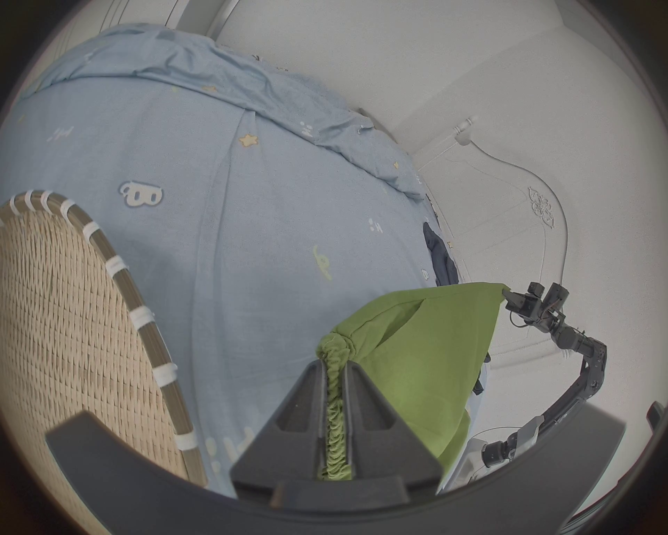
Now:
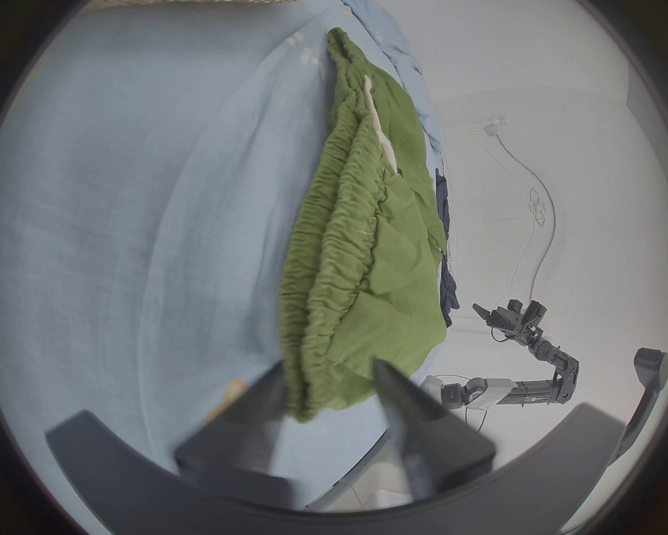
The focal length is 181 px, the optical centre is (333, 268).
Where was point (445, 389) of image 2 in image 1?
[486, 451]
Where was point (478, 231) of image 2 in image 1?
[490, 260]
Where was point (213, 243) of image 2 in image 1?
out of view
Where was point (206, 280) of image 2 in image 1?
out of view
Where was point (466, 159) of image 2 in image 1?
[451, 182]
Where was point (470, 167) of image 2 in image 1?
[458, 190]
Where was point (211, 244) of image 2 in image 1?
out of view
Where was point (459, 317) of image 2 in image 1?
[496, 354]
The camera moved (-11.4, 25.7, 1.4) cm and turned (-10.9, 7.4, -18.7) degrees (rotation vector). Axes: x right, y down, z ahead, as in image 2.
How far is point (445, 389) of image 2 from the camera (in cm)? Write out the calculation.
Same point in image 1: (486, 451)
Lens distortion: too large to triangulate
Depth by eye ≈ 44.4 cm
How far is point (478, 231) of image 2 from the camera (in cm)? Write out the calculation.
Same point in image 1: (490, 260)
Lens distortion: too large to triangulate
Depth by eye ≈ 83.1 cm
